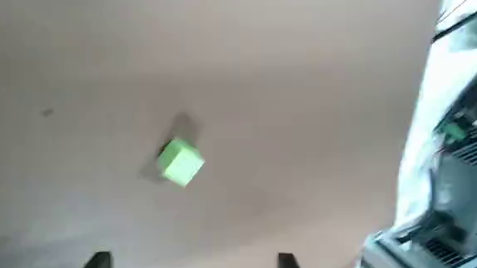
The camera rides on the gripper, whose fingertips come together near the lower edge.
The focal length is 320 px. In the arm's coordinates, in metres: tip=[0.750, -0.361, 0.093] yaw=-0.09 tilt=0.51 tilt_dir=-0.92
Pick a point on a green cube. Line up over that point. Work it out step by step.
Green cube: at (180, 161)
Going straight down, the gripper lands at: (160, 174)
Gap right in the image ≈ 0.010 m
Gap up in the image ≈ 0.018 m
Image right, in the arm's axes = (cos(yaw), sin(yaw)) = (cos(-0.09), sin(-0.09)) = (0.996, -0.090)
Image up, in the arm's axes = (-sin(yaw), cos(yaw)) = (0.090, 0.996)
Move = gap right · image right + gap up · image up = 0.010 · (0.996, -0.090) + 0.018 · (0.090, 0.996) = (0.012, 0.017) m
Target = tip + move = (0.750, -0.361) + (0.012, 0.017) = (0.762, -0.344) m
Distance to move = √(0.012² + 0.017²) = 0.021 m
Lined up before the move (within 0.02 m)? 0.021 ≥ 0.02, so no
